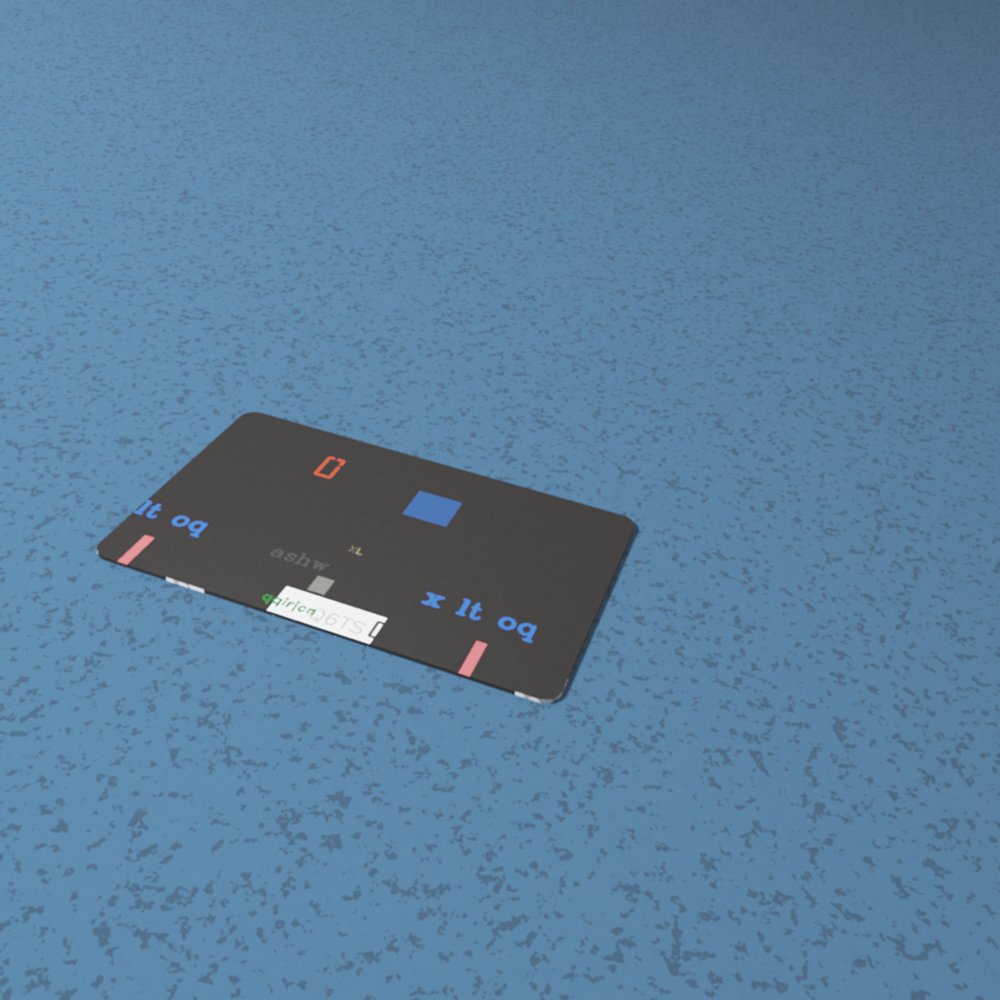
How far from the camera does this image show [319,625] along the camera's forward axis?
18.3cm

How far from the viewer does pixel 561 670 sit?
18.0 centimetres

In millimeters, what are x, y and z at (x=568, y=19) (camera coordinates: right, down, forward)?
(35, -244, 562)

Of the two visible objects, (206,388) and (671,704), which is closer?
(671,704)

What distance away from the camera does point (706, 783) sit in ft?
0.540

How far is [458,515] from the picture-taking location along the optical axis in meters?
0.211

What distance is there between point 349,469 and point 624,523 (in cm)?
5.6

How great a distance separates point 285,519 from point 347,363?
62mm

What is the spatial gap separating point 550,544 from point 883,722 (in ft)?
0.216

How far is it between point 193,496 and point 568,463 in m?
0.076

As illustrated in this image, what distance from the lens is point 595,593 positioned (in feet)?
0.644

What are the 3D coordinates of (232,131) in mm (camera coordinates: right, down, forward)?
(-92, -126, 378)

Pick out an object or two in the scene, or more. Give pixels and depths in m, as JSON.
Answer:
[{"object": "card", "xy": [383, 551], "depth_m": 0.200}]

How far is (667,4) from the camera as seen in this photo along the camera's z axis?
0.614 meters

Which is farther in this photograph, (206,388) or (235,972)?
(206,388)

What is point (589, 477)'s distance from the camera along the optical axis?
0.746 feet

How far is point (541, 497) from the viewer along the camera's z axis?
0.219 m

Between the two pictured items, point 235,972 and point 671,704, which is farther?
point 671,704
